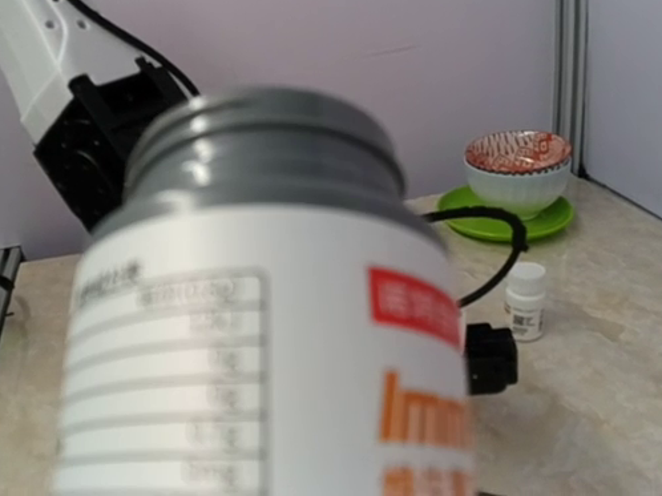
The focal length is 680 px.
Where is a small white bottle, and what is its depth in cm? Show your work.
Pixel: (527, 277)
Edge pixels: (505, 301), (544, 301)
Size in pixels = 544 - 505 = 39 px
Actual size ≈ 3.1 cm
Distance from the camera = focal length × actual size / size in pixels = 680 × 3.1 / 39 = 54.1 cm
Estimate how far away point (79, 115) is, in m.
0.327
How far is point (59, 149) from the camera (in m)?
0.339
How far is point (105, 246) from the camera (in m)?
0.078
